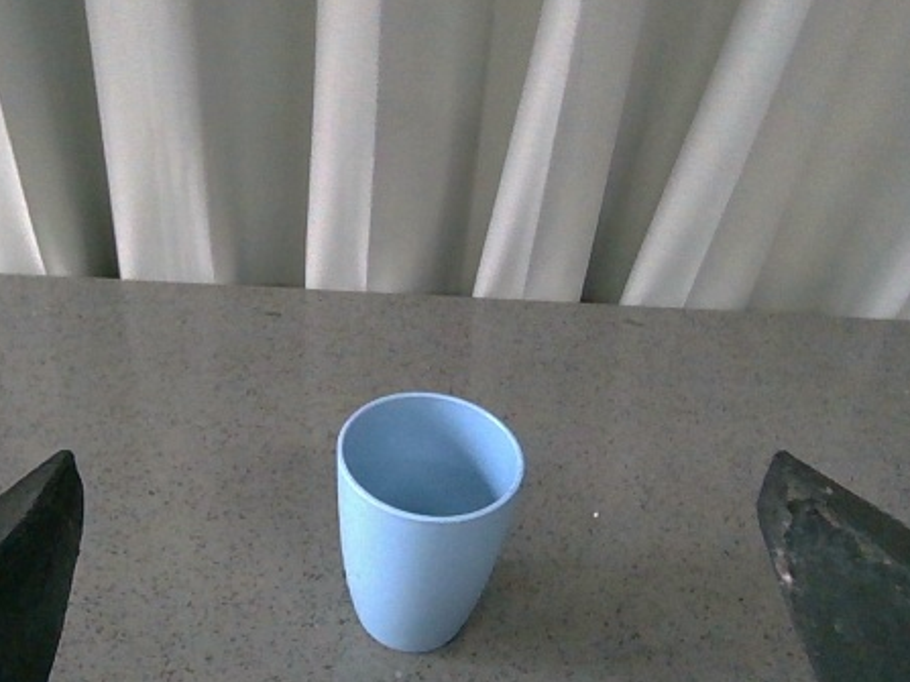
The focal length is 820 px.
Q: Measure the width of the blue cup from the image. Answer in a sentence.
A: The true width of the blue cup is 6.9 cm.
Q: I need the length of the blue cup. Answer in a sentence.
A: Taking its longest dimension, the blue cup measures about 11.7 cm.
